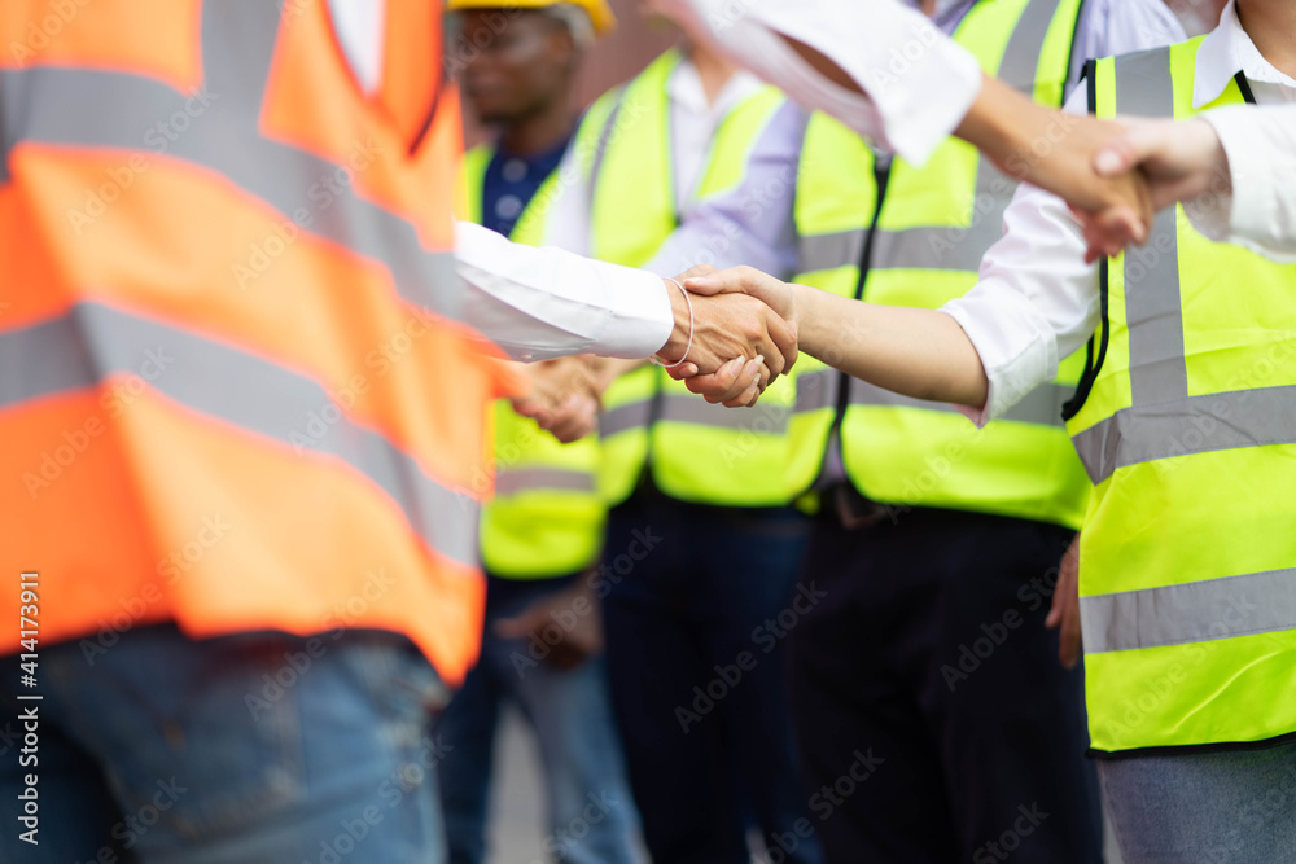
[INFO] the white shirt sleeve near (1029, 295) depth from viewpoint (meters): 1.9
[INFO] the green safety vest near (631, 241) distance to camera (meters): 2.7
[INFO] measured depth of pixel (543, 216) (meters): 2.9
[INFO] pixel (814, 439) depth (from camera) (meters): 2.2
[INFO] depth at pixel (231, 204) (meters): 1.4
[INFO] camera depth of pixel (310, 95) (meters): 1.4
